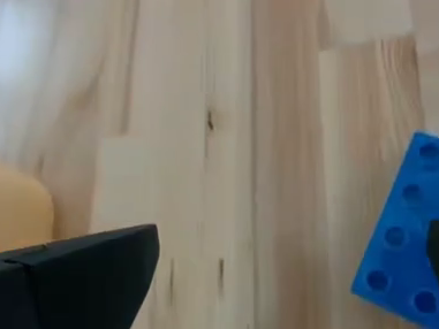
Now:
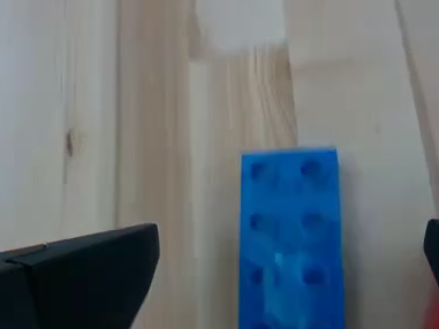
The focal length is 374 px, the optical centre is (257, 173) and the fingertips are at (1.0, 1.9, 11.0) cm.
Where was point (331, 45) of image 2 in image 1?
out of view
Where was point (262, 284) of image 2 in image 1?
[392, 244]
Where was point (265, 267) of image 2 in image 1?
[404, 229]
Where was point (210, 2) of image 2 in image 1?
out of view
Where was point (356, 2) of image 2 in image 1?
out of view
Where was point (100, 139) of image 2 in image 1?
[238, 119]
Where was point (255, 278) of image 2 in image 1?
[387, 236]
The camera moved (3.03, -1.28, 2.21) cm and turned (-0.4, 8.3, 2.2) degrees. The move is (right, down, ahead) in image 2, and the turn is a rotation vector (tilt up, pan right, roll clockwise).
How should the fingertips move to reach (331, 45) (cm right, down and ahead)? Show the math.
Same point in image 1: out of view, so can't triangulate
Estimated depth ≈ 14.5 cm
Right of the camera = (x - centre x) * depth / focal length = (331 - 257) * 14.5 / 374 = 2.9 cm
Down from the camera = (y - centre y) * depth / focal length = (45 - 173) * 14.5 / 374 = -5.0 cm
From the fingertips = (right, down, depth) - fingertips = (2.9, -5.0, 14.5) - (1.0, 1.9, 11.0) = (1.9, -6.9, 3.5) cm
Is that point where the fingertips would close? no
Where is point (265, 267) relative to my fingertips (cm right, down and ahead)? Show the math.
Same point in image 1: (404, 229)
Lens distortion: small
Without the rotation = (404, 229) rotated by (0.4, -8.3, -2.2) degrees = (346, 219)
Disparity in x = 346 - 265 = 81 px
Pixels from centre = 346 - 257 = 89 px
Depth = (focal length * move right - pixels from centre * move ahead) / disparity = (374 * 3.03 - 89 * 2.21) / 81 = (1133.22 - 196.69) / 81 = 936.53 / 81 = 11.6 cm
Right of the camera = (x - centre x) * depth / focal length = (265 - 257) * 11.6 / 374 = 0.2 cm
Down from the camera = (y - centre y) * depth / focal length = (267 - 173) * 11.6 / 374 = 2.9 cm
From the fingertips = (right, down, depth) - fingertips = (0.2, 2.9, 11.6) - (1.0, 1.9, 11.0) = (-0.8, 1.0, 0.6) cm
Is that point where the fingertips would close? maybe
